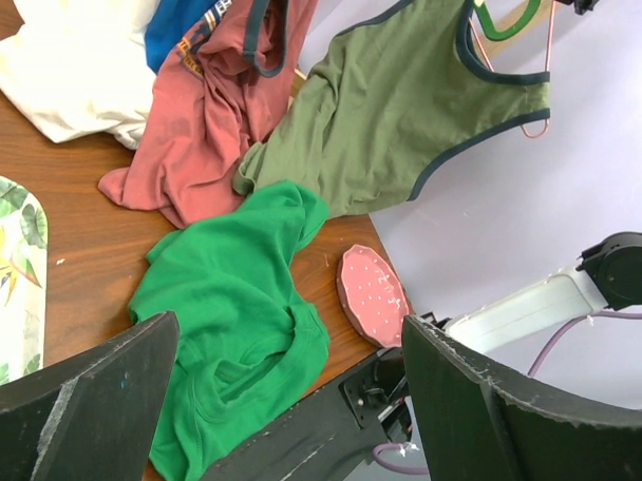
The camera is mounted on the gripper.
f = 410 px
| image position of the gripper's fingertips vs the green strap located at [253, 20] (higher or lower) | lower |
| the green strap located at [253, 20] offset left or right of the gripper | left 53 mm |
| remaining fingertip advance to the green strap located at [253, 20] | 422 mm |
